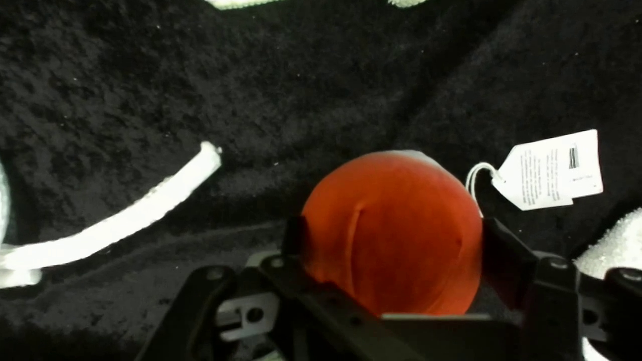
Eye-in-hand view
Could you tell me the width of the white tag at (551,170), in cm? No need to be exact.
~3 centimetres

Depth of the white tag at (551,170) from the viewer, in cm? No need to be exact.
~18 centimetres

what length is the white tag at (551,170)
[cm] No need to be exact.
~5 centimetres

